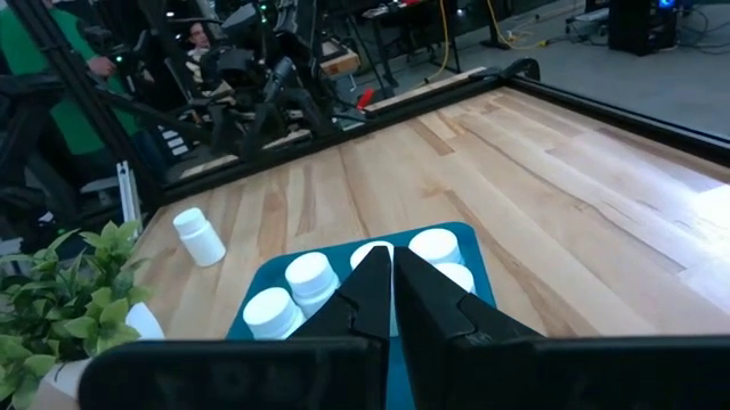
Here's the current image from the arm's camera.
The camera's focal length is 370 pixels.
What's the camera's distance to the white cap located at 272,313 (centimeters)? 26.0 cm or so.
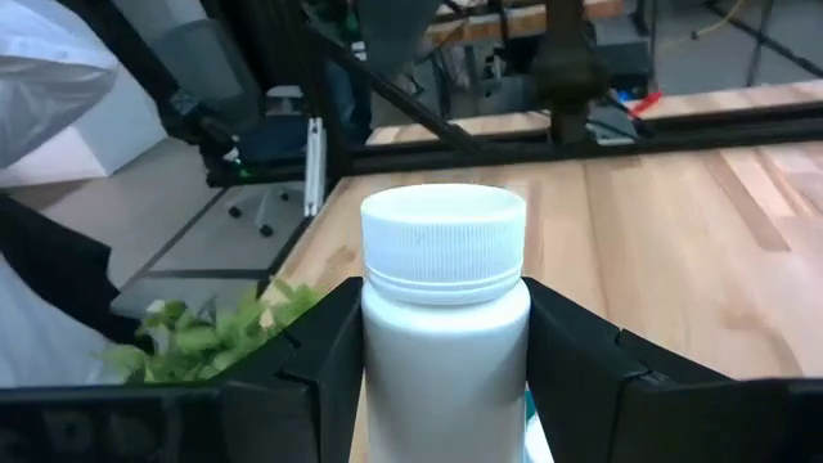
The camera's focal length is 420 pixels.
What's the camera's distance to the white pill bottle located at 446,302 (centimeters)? 7.7 cm or so.
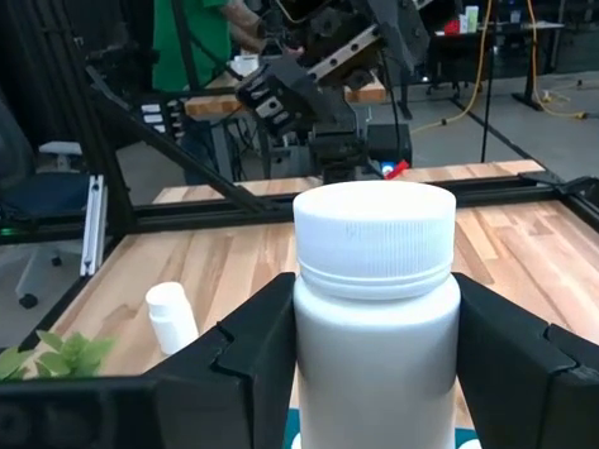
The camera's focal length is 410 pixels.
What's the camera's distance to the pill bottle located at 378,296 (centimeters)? 7.8 cm or so.
